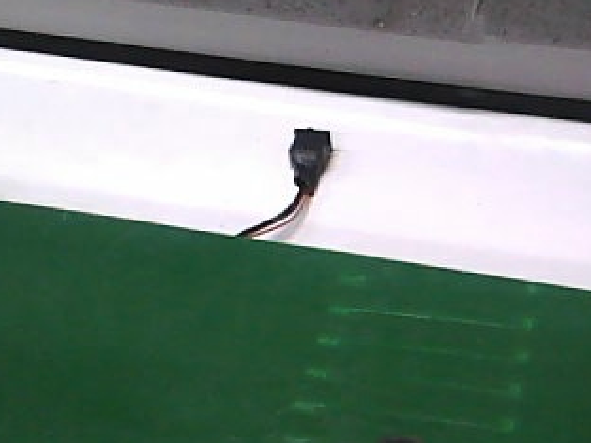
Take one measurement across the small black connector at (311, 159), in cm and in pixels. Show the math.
True size ~ 3.7 cm
Edges: (311, 129), (311, 194)
Apparent size = 194 - 129 = 65 px
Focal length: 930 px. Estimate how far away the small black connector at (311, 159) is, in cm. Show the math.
Distance from the camera = focal length * true size / apparent size = 930 * 3.7 / 65 = 52.9 cm
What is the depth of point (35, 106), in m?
0.574
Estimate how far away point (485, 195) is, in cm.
49.2
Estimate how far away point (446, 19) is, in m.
0.483
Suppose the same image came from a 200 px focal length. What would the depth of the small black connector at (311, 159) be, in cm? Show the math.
Distance from the camera = focal length * true size / apparent size = 200 * 3.7 / 65 = 11.4 cm
